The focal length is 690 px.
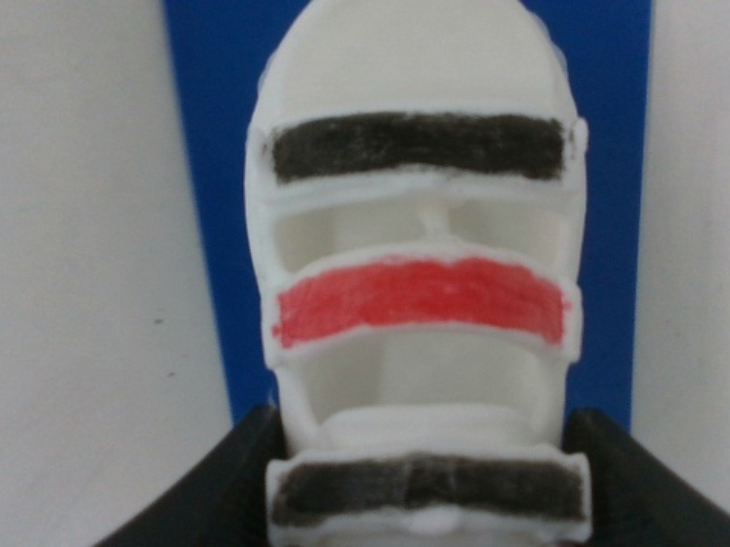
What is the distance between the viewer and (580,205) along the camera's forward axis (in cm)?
14.3

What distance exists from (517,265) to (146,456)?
0.113 metres

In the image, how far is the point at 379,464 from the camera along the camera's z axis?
8.9 cm

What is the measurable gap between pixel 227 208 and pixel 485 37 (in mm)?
71

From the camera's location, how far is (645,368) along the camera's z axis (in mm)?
171

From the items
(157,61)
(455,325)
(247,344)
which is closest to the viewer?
(455,325)

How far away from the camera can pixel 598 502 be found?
98mm

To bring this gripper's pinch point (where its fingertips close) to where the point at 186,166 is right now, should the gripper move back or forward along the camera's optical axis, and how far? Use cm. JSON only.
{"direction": "forward", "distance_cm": 3.0}

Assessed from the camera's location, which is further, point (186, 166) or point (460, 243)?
point (186, 166)

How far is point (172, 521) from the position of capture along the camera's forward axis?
0.080 meters

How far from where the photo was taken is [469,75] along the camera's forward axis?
99mm

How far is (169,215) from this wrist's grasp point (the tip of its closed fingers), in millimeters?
76

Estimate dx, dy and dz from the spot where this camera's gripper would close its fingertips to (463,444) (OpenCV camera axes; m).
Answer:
(0.003, -0.009, -0.028)

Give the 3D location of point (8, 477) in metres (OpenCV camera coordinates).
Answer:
(-0.085, 0.049, 0.168)

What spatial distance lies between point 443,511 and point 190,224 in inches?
3.58

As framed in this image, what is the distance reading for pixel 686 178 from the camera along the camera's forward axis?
0.151 metres

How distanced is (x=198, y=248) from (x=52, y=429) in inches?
2.24

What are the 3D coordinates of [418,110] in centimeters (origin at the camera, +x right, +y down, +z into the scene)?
(0.8, -2.3, 9.6)

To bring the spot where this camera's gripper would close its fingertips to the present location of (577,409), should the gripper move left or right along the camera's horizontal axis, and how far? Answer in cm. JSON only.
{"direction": "right", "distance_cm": 2.4}

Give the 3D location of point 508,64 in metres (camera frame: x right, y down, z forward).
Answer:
(0.021, -0.031, 0.101)

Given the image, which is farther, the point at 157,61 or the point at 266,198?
the point at 157,61

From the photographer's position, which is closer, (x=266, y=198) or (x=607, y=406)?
(x=266, y=198)

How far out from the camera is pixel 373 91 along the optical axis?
3.87 inches

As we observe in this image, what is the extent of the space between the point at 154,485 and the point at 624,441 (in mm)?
118

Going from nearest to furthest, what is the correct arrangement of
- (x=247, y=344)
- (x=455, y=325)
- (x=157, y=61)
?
(x=455, y=325) → (x=157, y=61) → (x=247, y=344)

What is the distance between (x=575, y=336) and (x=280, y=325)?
0.080 metres

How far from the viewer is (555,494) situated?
87 millimetres
